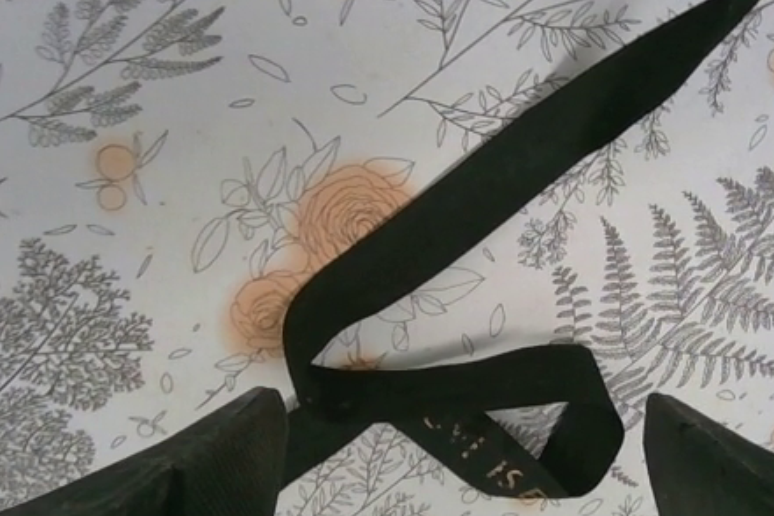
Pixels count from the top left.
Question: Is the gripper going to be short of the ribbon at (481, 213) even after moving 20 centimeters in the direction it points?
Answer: no

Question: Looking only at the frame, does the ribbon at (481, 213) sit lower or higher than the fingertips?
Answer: higher

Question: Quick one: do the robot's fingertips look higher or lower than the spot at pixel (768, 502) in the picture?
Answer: higher

